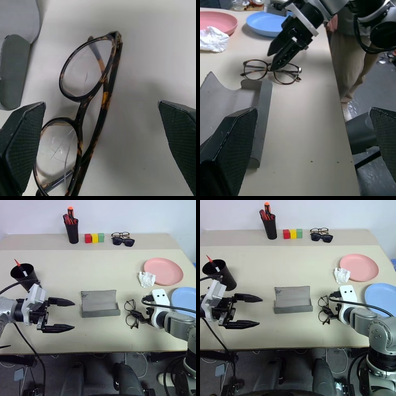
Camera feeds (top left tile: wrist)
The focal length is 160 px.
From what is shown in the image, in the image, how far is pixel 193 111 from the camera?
78mm

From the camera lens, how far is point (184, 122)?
77mm

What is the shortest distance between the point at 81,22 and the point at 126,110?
0.295 ft

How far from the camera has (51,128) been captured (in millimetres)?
129

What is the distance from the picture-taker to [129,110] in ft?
0.404

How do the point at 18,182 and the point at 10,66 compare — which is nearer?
the point at 18,182

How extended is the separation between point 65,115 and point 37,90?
0.034 metres

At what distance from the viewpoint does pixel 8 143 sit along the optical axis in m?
0.057

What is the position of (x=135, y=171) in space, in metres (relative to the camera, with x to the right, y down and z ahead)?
(0.025, 0.049, 0.109)

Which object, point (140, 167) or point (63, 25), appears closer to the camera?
point (140, 167)

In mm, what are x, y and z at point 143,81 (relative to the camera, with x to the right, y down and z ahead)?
(35, -13, 127)

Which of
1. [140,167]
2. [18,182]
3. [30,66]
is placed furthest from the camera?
[30,66]

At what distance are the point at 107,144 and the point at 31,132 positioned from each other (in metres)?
0.062

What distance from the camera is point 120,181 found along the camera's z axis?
11.1 centimetres

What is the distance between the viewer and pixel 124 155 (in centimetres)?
11.5

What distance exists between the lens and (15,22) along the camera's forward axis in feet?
0.507

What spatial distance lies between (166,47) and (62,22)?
0.094 metres

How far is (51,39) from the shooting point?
14.6 cm

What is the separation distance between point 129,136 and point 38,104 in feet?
0.224

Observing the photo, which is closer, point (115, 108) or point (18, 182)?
point (18, 182)

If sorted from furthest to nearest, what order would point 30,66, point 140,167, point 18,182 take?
point 30,66, point 140,167, point 18,182

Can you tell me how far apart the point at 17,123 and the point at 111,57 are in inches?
3.68

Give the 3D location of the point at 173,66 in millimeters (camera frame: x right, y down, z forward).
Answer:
(57, -24, 127)
